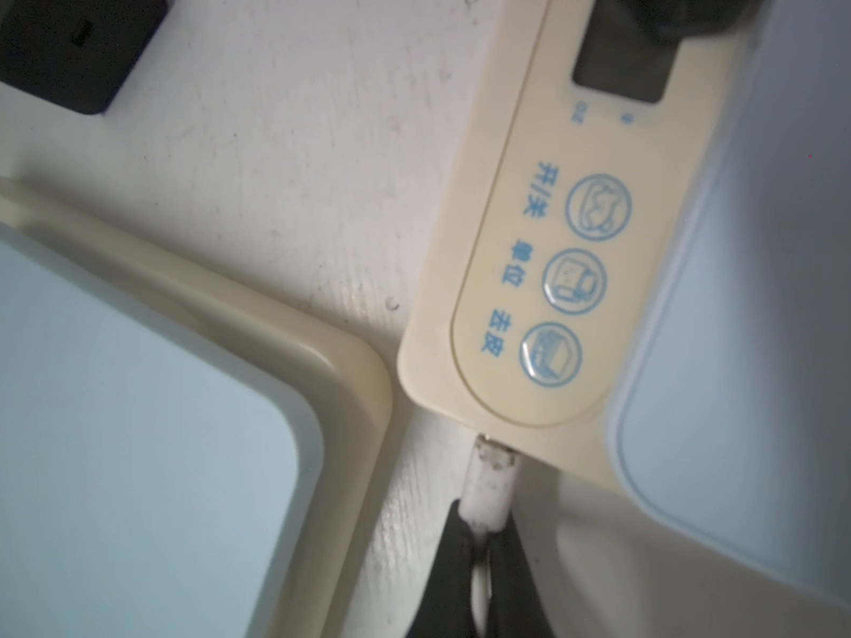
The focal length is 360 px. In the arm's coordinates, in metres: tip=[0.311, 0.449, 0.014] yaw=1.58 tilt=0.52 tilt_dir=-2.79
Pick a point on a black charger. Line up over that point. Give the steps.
Black charger: at (60, 49)
Where the gripper would land: (482, 514)
Gap right in the image ≈ -0.123 m
Gap up in the image ≈ 0.123 m
Image right, in the arm's axes = (cos(yaw), sin(yaw)) = (cos(1.58), sin(1.58)) = (-0.009, 1.000)
Image up, in the arm's axes = (-sin(yaw), cos(yaw)) = (-1.000, -0.009)
Move = gap right × image right + gap up × image up = -0.123 × (-0.009, 1.000) + 0.123 × (-1.000, -0.009) = (-0.122, -0.124) m
Target = tip + move = (0.311, 0.449) + (-0.122, -0.124) = (0.189, 0.325) m
Distance to move = √((-0.122)² + (-0.124)²) = 0.174 m
Lined up already (within 0.02 m)? 0.174 ≥ 0.02, so no
